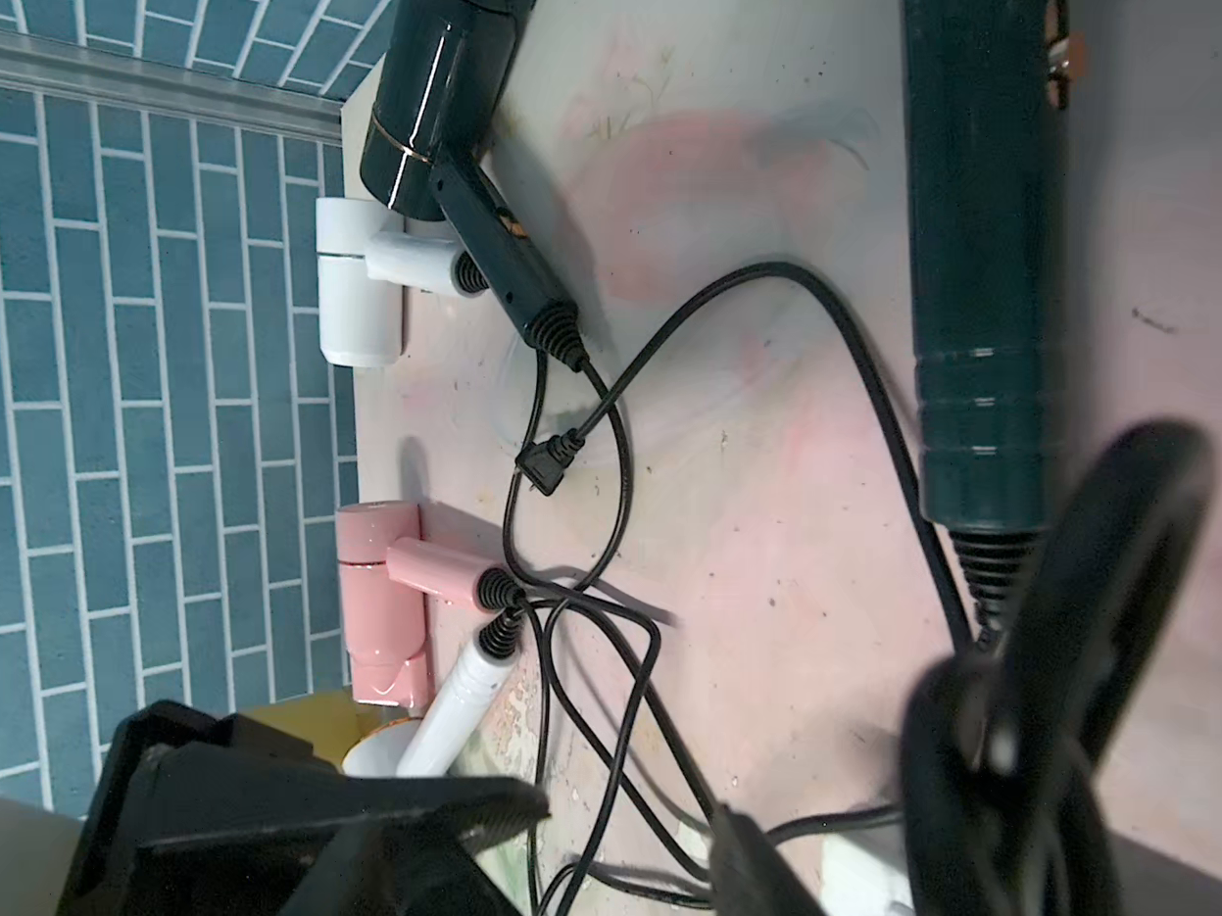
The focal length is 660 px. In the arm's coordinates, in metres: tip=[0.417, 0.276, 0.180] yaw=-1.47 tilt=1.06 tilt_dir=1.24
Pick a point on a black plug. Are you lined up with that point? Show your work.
Black plug: pixel (550, 455)
Where the gripper would land, going straight down: (1047, 638)
Gap right in the picture ≈ -0.220 m
Gap up in the picture ≈ 0.032 m
Picture right, in the arm's axes = (cos(yaw), sin(yaw)) = (cos(-1.47), sin(-1.47)) = (0.101, -0.995)
Picture up, in the arm's axes = (-sin(yaw), cos(yaw)) = (0.995, 0.101)
Move = gap right · picture right + gap up · picture up = -0.220 · (0.101, -0.995) + 0.032 · (0.995, 0.101) = (0.010, 0.222) m
New position = tip + move = (0.417, 0.276) + (0.010, 0.222) = (0.427, 0.498) m
Distance to move = √(0.010² + 0.222²) = 0.222 m
Lined up (within 0.02 m)? 0.222 ≥ 0.02, so no
